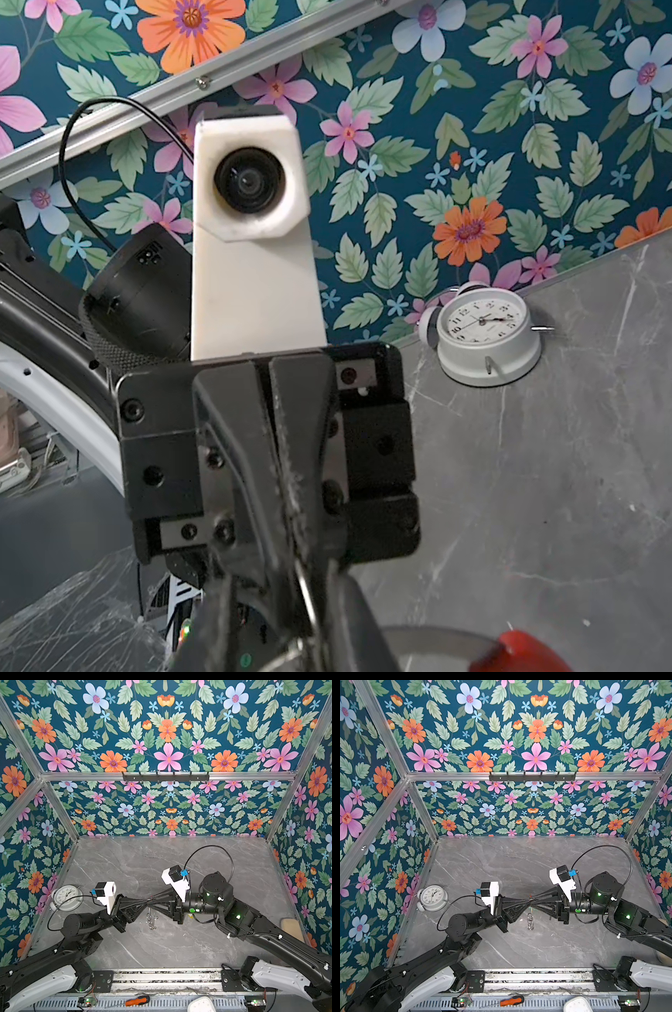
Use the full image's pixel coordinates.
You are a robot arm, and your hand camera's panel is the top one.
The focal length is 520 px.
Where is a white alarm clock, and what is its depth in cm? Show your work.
Location: (486, 335)
Edge pixels: (458, 294), (512, 382)
Apparent size = √((512 - 458)² + (382 - 294)²) = 103 px
Real size ≈ 12.1 cm
Distance from the camera = focal length × real size / apparent size = 520 × 12.1 / 103 = 61.1 cm
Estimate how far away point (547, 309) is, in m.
0.654
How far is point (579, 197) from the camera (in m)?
0.729
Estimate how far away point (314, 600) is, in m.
0.097
